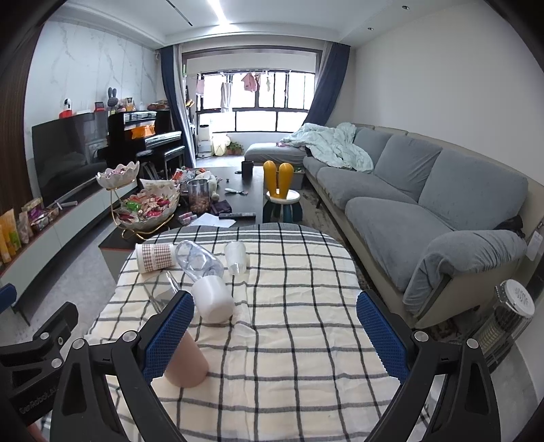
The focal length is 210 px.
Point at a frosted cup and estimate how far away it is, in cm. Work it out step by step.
Position in the image: (235, 251)
Edge pixels: (233, 241), (239, 274)
Span in the image = sqrt((239 - 233)**2 + (274 - 241)**2) = 34 px
Physical span ~ 7.8 cm
Depth = focal length * physical span / span in the image = 210 * 7.8 / 34 = 48.2 cm
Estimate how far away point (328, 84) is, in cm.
274.6
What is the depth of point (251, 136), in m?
4.59
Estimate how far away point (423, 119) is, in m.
1.41
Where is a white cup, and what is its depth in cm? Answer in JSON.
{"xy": [214, 303], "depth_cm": 32.6}
